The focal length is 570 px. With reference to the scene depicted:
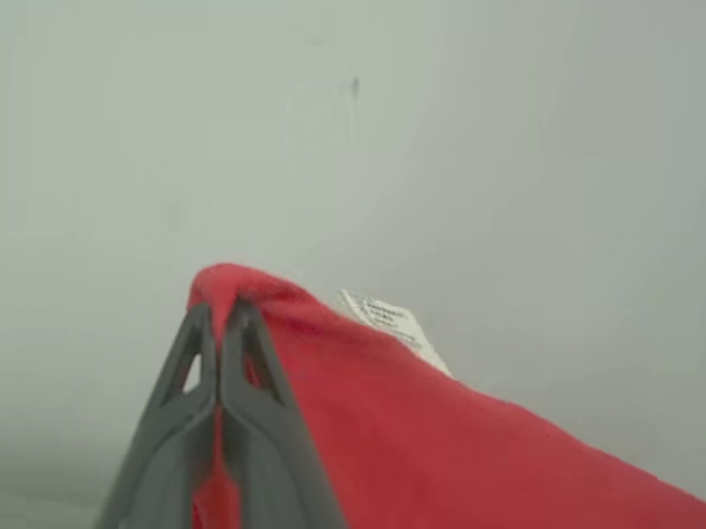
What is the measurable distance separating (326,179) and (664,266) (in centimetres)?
27.3

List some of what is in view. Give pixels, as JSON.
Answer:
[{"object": "white label", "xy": [393, 320]}]

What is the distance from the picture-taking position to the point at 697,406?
1.810 feet

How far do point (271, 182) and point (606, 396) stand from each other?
34.4 cm

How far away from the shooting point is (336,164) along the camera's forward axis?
374 millimetres

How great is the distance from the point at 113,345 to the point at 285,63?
0.729 feet

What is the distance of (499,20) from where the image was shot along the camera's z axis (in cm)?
37.0

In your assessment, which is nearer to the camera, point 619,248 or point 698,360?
point 619,248

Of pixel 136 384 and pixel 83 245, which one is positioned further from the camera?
pixel 136 384

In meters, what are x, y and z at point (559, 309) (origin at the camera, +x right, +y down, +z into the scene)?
(0.152, 0.035, 0.468)

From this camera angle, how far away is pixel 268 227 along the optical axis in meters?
0.38

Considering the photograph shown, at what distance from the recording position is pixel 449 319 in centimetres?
44.5

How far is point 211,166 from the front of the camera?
35.0cm

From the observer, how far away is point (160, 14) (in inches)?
12.19

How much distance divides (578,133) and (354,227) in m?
0.16

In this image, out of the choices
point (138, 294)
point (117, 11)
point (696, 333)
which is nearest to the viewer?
point (117, 11)

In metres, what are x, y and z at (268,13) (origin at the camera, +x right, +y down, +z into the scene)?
(-0.048, -0.145, 0.328)

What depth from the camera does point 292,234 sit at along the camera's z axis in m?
0.38
